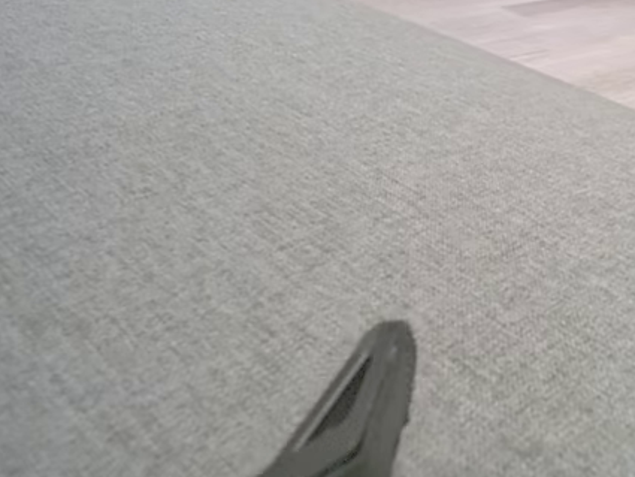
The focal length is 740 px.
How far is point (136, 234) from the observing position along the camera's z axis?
16.1 centimetres

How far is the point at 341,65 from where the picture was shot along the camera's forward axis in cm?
26.1

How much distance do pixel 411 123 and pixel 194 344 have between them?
110 millimetres

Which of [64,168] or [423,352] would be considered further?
[64,168]

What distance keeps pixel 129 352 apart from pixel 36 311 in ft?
0.068

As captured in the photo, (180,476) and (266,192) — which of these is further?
(266,192)

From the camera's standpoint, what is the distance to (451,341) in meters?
0.126

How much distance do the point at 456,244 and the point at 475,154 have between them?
0.049 metres

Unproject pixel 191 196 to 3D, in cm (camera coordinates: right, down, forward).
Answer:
(-2.5, -0.9, 17.4)

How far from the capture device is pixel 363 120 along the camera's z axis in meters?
0.214

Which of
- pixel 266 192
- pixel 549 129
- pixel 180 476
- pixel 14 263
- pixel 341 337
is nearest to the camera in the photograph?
pixel 180 476

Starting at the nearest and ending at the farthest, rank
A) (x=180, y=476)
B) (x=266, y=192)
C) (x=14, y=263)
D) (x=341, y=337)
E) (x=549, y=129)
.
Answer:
(x=180, y=476), (x=341, y=337), (x=14, y=263), (x=266, y=192), (x=549, y=129)

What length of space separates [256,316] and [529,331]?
47 mm

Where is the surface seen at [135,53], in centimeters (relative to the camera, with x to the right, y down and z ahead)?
(-5.4, -5.7, 26.1)

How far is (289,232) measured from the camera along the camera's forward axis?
0.525ft

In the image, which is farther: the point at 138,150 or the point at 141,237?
the point at 138,150

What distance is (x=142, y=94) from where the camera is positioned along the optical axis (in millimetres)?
226

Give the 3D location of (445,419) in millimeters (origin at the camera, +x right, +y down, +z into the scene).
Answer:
(19, 27, 110)

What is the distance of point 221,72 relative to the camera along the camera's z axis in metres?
0.246

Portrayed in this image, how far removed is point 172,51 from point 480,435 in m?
0.191

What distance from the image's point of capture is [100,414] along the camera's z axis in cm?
11.8

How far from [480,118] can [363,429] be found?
0.501 feet

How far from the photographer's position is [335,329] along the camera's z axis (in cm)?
13.1
